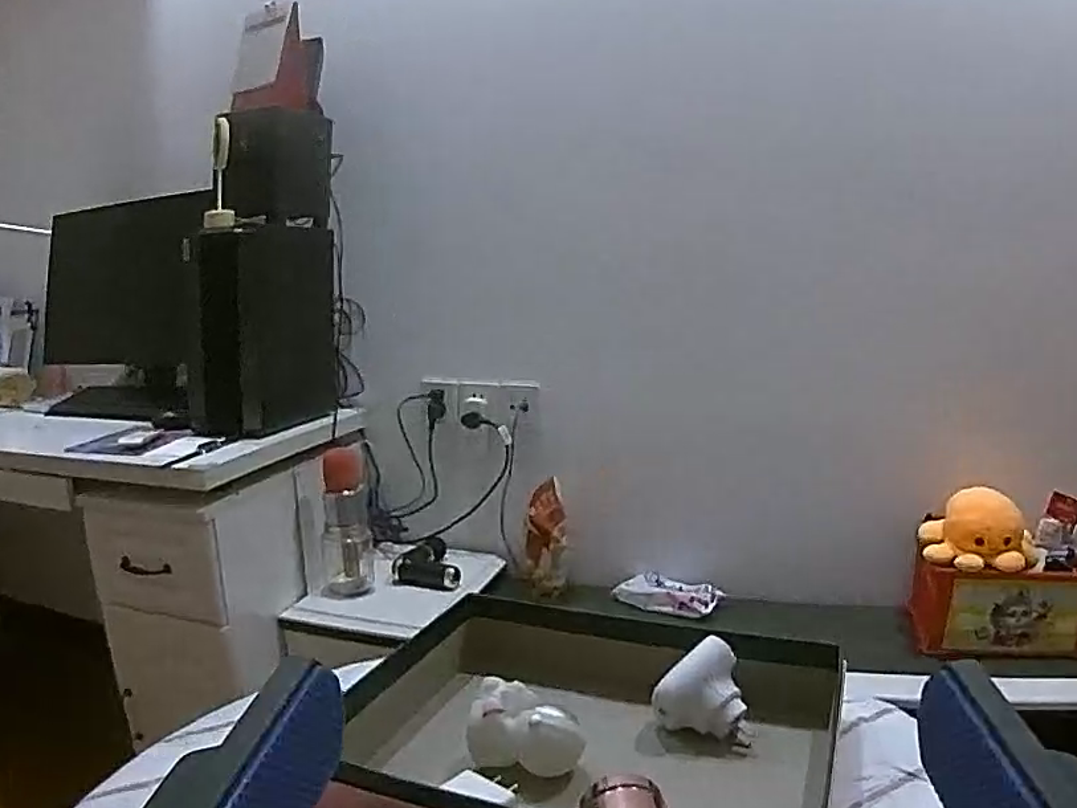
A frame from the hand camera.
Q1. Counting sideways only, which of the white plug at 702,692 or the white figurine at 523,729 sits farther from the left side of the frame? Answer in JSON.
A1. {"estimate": "the white plug"}

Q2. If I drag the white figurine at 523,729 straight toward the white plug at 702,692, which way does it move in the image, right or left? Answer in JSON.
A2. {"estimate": "right"}

